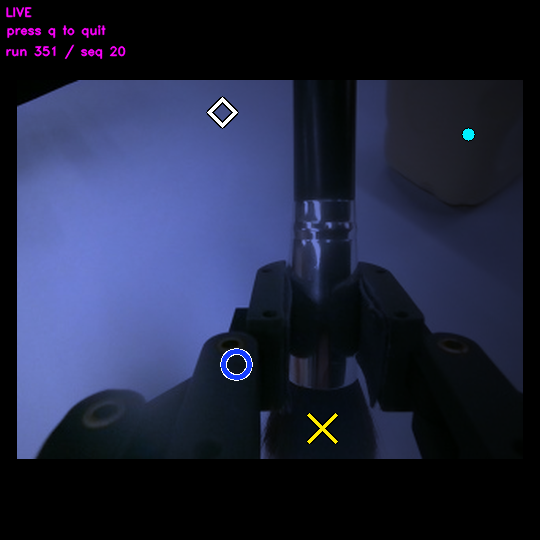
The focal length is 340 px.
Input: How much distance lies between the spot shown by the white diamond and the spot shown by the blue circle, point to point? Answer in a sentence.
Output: The direct distance between the spot shown by the white diamond and the spot shown by the blue circle works out to 33.2 centimetres.
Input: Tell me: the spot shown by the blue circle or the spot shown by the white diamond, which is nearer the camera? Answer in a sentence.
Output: Comparing the spot shown by the blue circle and the spot shown by the white diamond, the smaller distance from the camera belongs to the spot shown by the blue circle.
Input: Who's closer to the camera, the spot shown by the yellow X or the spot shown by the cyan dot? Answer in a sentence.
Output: Comparing the spot shown by the yellow X with the spot shown by the cyan dot, the nearer to the camera is the spot shown by the yellow X.
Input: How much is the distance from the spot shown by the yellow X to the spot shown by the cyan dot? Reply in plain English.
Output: Straight-line distance, the spot shown by the yellow X to the spot shown by the cyan dot: 16.6 centimetres.
